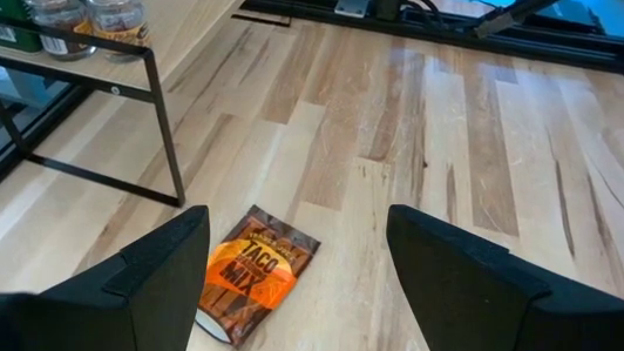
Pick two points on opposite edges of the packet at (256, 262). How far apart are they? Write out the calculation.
Actual span ≈ 12.8 cm
Edge pixels: (209, 334), (284, 221)
Span in the image = sqrt((284 - 209)^2 + (334 - 221)^2) = 136 px
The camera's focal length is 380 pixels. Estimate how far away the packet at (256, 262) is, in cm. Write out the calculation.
Depth = focal length * actual span / span in the image = 380 * 12.8 / 136 = 35.8 cm
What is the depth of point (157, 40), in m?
0.333
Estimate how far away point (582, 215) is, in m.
0.396
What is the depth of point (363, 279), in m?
0.344
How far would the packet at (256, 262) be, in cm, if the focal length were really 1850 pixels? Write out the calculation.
Depth = focal length * actual span / span in the image = 1850 * 12.8 / 136 = 174.1 cm
